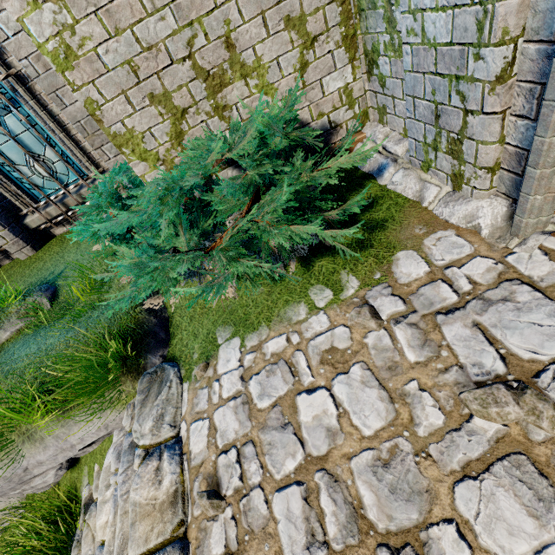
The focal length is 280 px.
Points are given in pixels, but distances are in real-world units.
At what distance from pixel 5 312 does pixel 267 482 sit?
5.11 metres

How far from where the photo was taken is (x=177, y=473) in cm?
224

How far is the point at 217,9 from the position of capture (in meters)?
2.64

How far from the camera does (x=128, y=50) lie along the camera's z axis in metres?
2.68

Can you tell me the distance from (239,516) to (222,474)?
11.2 inches

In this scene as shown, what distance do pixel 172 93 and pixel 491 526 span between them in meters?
4.13

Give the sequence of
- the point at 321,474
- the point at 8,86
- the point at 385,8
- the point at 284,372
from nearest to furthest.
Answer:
1. the point at 321,474
2. the point at 284,372
3. the point at 385,8
4. the point at 8,86

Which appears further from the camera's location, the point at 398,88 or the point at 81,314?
the point at 81,314

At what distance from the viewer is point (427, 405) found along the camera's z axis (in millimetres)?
1660

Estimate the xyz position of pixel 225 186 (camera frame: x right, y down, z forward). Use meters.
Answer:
(-0.40, -0.71, 2.14)

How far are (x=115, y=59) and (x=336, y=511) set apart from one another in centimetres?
410

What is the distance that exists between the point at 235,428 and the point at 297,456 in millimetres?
560

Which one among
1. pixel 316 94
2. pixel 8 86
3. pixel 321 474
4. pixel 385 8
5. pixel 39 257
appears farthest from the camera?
pixel 39 257

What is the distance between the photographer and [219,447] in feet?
7.03

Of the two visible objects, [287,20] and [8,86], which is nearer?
[287,20]

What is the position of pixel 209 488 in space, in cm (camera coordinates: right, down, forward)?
(-49, 152, 200)

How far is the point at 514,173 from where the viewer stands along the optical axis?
1912mm

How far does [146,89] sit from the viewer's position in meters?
2.89

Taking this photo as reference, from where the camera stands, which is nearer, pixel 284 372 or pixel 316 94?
pixel 284 372

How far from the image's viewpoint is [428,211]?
2.56 meters

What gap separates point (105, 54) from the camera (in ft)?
8.70

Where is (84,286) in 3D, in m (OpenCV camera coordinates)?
(-3.02, 0.14, 4.35)

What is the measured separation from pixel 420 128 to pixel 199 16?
7.63 ft
